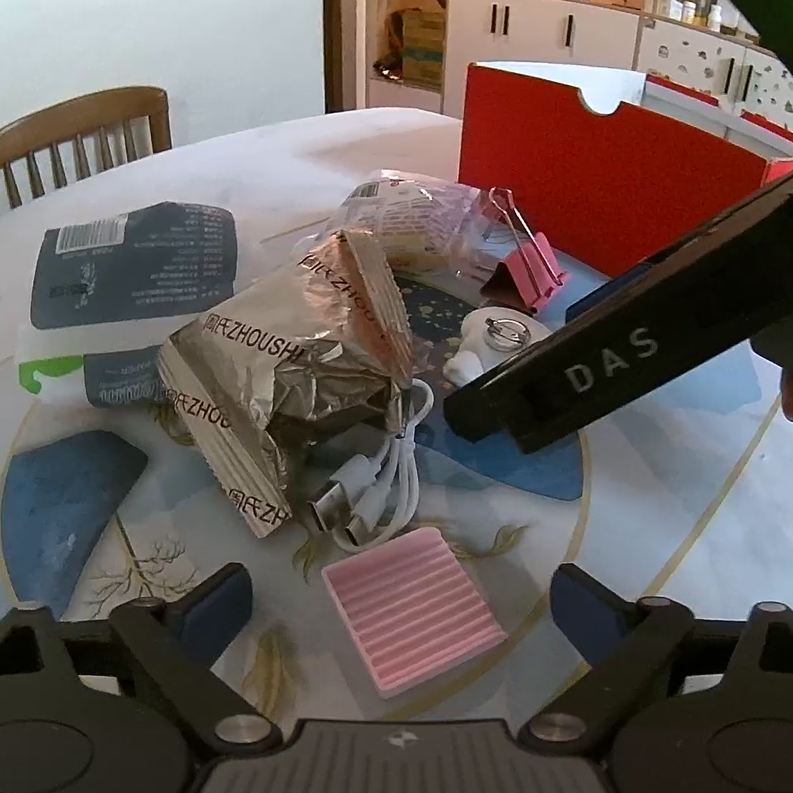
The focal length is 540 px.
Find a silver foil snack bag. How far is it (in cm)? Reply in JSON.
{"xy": [305, 355], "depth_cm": 15.7}
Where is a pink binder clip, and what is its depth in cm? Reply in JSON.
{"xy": [528, 274], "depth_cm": 26.2}
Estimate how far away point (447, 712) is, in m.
0.136
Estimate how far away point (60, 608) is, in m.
0.149
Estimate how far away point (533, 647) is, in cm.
15.1
